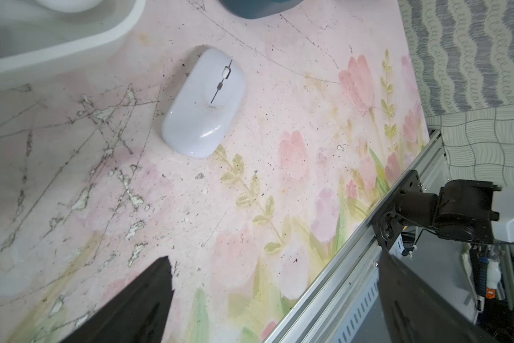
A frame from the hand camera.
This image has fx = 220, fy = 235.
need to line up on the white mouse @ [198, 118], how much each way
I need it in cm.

left: 7.4; up: 1.7

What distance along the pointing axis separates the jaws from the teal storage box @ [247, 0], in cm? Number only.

19.7

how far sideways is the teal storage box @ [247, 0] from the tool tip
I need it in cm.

left: 2.9

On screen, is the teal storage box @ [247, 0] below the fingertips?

no

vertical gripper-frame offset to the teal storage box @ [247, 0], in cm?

up: 11.3

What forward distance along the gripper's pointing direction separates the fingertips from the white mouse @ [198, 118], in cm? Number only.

13.3

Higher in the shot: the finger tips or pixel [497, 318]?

the finger tips

